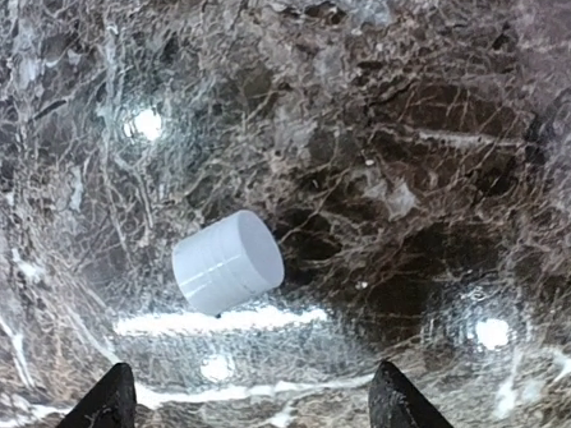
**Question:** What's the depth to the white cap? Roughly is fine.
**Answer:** Close to 11 centimetres.

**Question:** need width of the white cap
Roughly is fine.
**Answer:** Just about 3 centimetres.

